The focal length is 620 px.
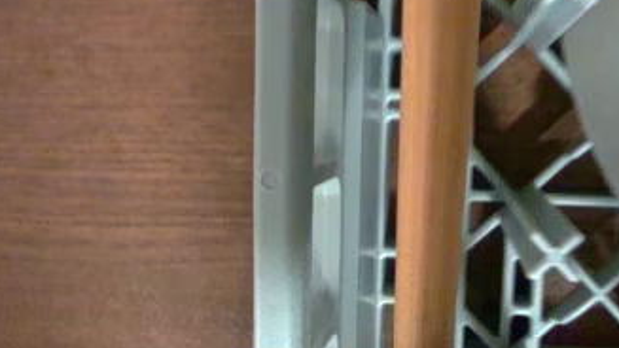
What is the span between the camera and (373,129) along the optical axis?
0.187 metres

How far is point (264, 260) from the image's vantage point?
121 mm

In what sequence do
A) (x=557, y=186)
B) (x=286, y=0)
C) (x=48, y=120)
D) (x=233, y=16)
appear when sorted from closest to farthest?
(x=286, y=0) < (x=557, y=186) < (x=233, y=16) < (x=48, y=120)

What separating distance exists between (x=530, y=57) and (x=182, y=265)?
0.148 meters

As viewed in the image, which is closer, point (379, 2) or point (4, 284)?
point (379, 2)

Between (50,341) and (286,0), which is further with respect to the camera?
(50,341)

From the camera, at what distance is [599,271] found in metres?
0.189

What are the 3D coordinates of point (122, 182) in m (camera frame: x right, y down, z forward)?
(-0.069, 0.003, 0.244)

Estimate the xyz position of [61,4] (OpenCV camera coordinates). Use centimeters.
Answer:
(-8.9, -6.2, 24.3)

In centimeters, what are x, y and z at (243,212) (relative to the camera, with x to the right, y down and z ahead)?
(-2.3, 1.5, 23.4)

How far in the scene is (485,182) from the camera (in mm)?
197

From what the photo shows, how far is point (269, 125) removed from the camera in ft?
0.390

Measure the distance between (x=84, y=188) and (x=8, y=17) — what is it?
2.70 inches

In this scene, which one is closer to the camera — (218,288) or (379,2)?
(379,2)

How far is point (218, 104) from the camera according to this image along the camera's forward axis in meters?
0.232

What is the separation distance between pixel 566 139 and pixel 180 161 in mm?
139

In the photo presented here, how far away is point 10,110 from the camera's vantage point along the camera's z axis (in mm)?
251

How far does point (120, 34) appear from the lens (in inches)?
9.39

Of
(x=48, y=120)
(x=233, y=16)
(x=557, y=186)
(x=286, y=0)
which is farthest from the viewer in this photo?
(x=48, y=120)

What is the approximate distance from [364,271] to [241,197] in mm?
69

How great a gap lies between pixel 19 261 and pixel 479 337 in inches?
7.02

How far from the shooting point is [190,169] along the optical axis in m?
0.237

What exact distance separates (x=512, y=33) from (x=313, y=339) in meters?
0.120
